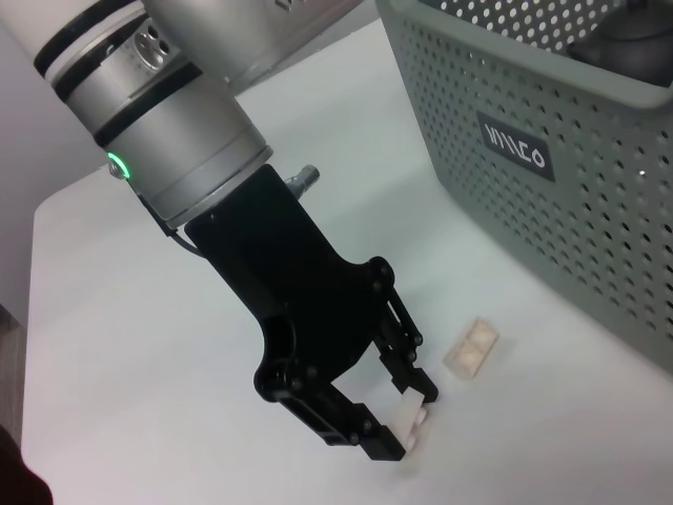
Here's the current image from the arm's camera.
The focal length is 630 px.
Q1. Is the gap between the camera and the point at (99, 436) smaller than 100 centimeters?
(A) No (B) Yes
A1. (B)

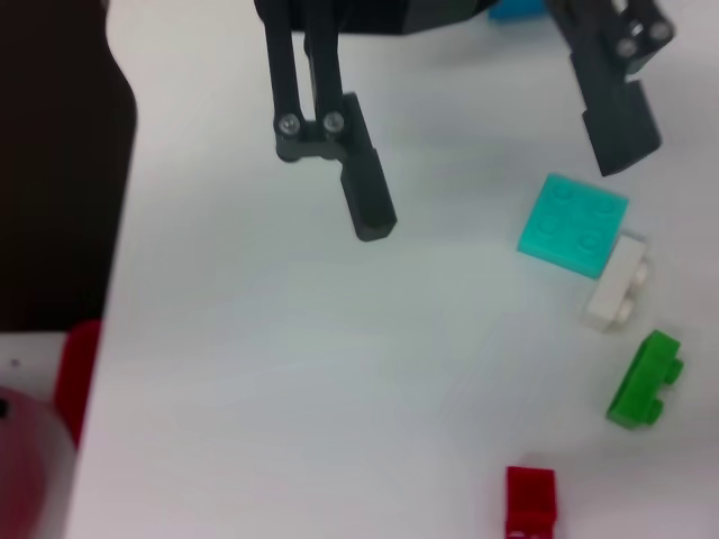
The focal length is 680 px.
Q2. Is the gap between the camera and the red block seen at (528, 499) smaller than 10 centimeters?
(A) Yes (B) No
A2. (B)

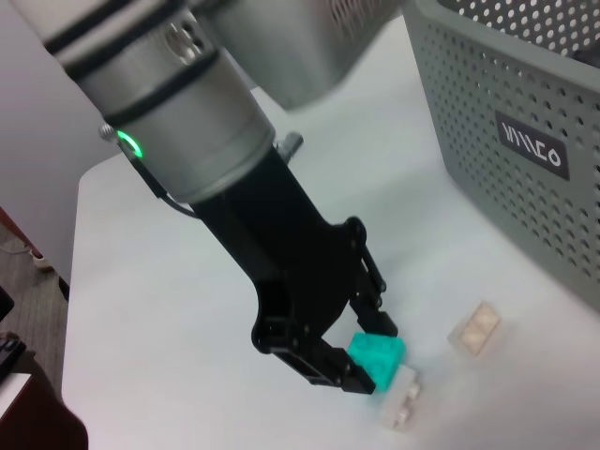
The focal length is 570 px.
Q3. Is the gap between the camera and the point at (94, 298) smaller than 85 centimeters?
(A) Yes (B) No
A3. (A)

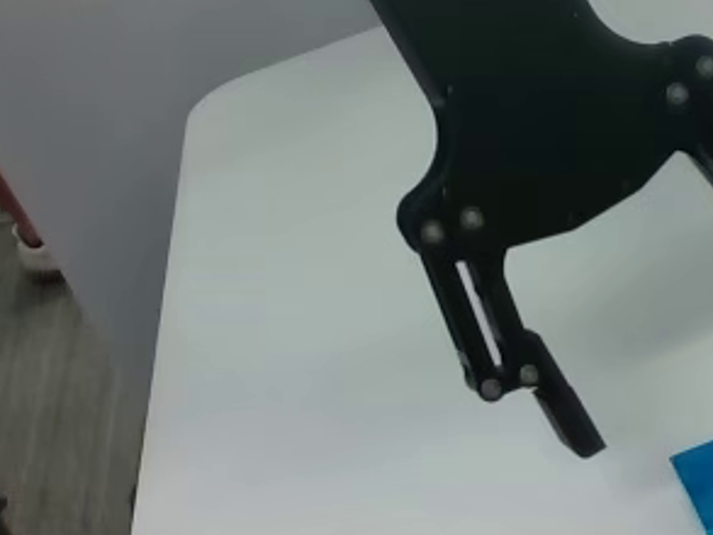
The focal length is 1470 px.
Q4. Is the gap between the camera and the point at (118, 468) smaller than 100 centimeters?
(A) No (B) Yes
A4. (A)

